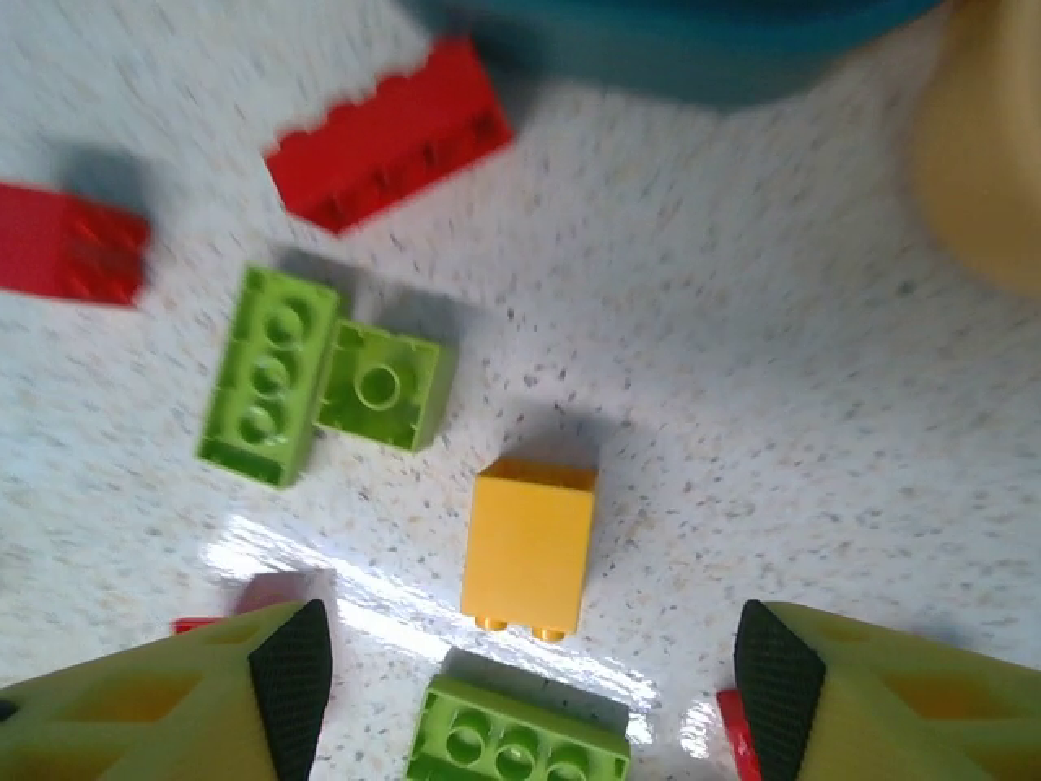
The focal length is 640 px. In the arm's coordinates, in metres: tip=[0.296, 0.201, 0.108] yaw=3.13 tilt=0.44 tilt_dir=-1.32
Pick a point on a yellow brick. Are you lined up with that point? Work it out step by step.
Yellow brick: pixel (529, 542)
Going straight down, the gripper lands at: (564, 521)
Error right in the picture ≈ -0.009 m
Error up in the picture ≈ -0.006 m
Picture right, in the arm's axes = (cos(yaw), sin(yaw)) = (cos(3.13), sin(3.13)) = (-1.000, 0.012)
Picture up, in the arm's axes = (-sin(yaw), cos(yaw)) = (-0.012, -1.000)
Move = error right × picture right + error up × picture up = -0.009 × (-1.000, 0.012) + (-0.006) × (-0.012, -1.000) = (0.009, 0.006) m
Goal = tip + move = (0.296, 0.201) + (0.009, 0.006) = (0.305, 0.207) m
Distance to move = √(0.009² + 0.006²) = 0.011 m
Lined up (within 0.02 m)? 0.011 < 0.02, so yes
